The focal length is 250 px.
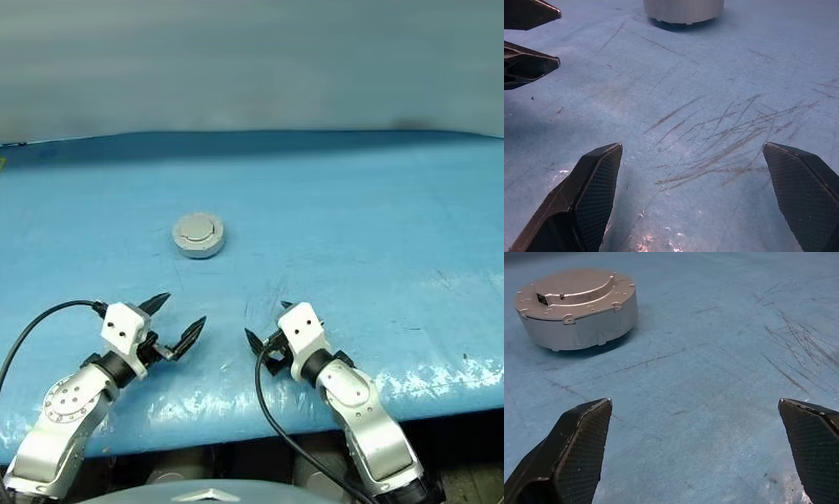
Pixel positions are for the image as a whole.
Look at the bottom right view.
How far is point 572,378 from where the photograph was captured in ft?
0.601

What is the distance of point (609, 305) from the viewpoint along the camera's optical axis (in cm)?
19.3

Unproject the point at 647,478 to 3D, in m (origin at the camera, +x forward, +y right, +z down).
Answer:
(0.123, -0.012, 0.050)

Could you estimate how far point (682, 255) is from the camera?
1.304 feet

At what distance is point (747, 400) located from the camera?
0.159 meters

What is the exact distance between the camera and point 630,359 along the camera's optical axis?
0.198 m

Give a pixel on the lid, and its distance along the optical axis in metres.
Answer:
[572, 287], 0.199 metres

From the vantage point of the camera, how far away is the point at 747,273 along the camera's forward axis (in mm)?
322

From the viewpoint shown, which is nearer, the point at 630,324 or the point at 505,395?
the point at 505,395

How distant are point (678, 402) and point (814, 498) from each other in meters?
0.096

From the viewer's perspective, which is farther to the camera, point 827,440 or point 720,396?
point 720,396

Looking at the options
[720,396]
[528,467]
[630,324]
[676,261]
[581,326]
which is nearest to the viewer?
[528,467]

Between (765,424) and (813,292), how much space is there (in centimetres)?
20.4

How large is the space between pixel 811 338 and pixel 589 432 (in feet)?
0.650

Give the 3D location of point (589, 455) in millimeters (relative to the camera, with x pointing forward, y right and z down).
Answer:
(79, -26, 25)

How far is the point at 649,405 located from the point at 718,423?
0.146 feet

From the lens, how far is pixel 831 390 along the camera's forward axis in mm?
162

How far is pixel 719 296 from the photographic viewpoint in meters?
0.277
